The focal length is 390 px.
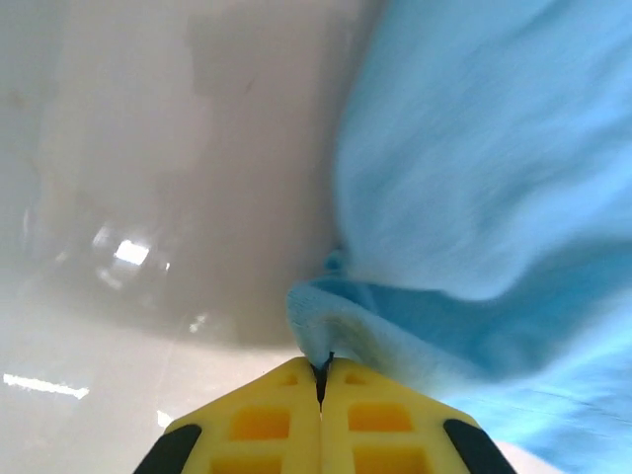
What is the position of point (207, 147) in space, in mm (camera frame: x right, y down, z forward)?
(-22, -18, 79)

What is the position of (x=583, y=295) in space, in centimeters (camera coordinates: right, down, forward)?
(7.0, 1.6, 10.0)

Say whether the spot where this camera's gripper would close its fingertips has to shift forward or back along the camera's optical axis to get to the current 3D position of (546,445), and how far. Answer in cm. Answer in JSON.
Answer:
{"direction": "forward", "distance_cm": 3.2}

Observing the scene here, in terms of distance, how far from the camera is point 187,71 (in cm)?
7.3

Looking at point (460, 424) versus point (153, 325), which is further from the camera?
point (153, 325)

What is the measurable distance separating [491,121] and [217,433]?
80 millimetres

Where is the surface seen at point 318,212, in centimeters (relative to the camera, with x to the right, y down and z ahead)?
(0.0, -0.5, 8.7)

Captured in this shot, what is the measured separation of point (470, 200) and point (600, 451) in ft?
0.341

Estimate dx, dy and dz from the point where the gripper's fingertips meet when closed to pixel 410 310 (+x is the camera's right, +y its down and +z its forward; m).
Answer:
(0.022, -0.016, 0.003)

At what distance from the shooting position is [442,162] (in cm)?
8.4

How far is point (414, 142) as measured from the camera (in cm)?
8.2

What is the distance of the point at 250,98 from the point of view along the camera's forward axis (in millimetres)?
76

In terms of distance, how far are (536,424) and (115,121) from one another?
0.143m

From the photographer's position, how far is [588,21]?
0.076m

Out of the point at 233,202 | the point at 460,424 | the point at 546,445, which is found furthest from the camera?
the point at 546,445

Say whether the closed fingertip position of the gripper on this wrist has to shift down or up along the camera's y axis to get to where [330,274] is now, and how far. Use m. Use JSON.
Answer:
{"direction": "up", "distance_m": 0.026}

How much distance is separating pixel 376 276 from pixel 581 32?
0.214 ft

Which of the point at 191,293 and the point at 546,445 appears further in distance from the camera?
the point at 546,445

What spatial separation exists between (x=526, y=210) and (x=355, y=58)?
0.174ft

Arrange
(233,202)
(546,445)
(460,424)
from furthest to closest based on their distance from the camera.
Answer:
(546,445) > (233,202) > (460,424)

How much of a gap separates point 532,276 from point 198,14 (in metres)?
0.097

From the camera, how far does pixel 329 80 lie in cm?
7.6

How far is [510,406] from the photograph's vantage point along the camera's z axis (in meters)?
0.115

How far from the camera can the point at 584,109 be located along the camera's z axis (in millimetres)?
83

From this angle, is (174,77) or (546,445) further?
(546,445)

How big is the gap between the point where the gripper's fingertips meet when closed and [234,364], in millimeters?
24

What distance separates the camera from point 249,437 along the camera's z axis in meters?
0.066
